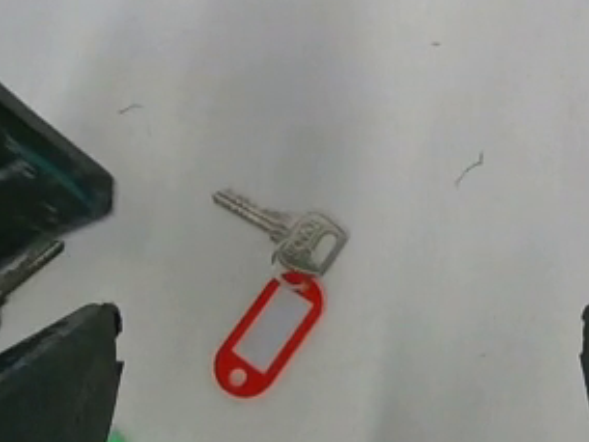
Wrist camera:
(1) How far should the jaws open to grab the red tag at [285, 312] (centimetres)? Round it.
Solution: about 2 cm
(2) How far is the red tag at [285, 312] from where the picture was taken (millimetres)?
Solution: about 284 mm
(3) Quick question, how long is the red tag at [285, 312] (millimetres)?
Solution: about 48 mm
